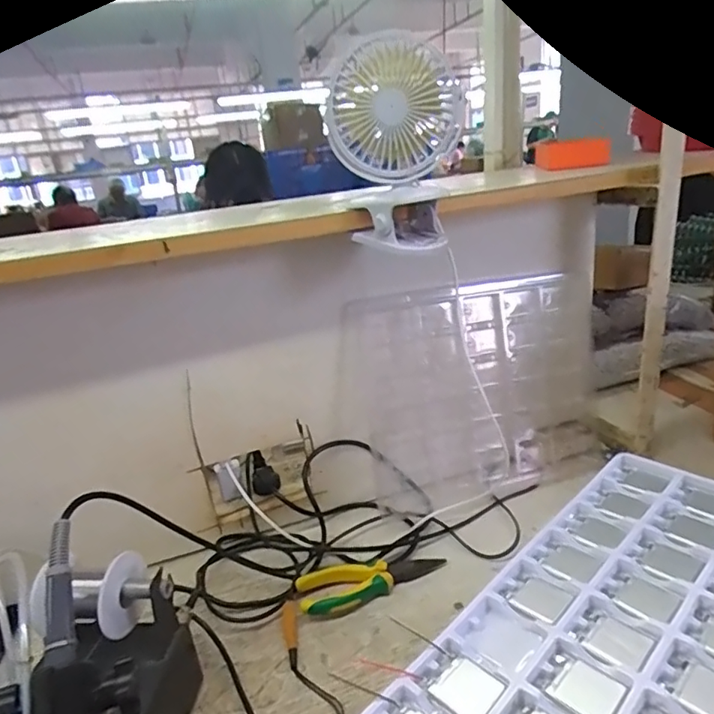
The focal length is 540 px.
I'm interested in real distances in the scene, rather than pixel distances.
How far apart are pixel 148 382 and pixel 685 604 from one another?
0.49 metres

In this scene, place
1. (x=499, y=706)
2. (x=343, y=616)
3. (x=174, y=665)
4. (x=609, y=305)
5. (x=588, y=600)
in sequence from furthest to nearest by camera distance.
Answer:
(x=609, y=305)
(x=343, y=616)
(x=174, y=665)
(x=588, y=600)
(x=499, y=706)

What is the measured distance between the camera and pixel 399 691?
282mm

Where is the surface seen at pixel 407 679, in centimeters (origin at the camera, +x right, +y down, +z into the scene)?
(2.7, 17.0, 28.6)

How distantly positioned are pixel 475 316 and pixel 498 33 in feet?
1.33

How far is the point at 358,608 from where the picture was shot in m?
0.54

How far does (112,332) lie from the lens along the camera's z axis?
1.665 feet

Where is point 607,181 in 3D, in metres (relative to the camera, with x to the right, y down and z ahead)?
(0.265, -0.186, 0.574)

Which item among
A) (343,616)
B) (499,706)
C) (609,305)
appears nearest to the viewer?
(499,706)

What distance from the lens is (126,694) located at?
0.30 meters

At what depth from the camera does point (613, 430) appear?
72.8cm

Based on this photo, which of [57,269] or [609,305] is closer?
[57,269]

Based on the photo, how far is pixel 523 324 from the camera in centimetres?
65.5

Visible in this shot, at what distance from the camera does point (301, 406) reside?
624 mm

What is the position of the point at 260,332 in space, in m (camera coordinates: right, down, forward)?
(-0.104, -0.026, 0.586)

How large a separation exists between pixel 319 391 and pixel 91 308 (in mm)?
253

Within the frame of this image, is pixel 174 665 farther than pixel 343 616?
No

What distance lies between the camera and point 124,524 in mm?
558

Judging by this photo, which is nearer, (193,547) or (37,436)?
(37,436)

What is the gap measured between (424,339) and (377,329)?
56 millimetres

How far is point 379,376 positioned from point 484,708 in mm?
382

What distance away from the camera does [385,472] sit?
0.63 meters

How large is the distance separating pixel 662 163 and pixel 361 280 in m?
0.34
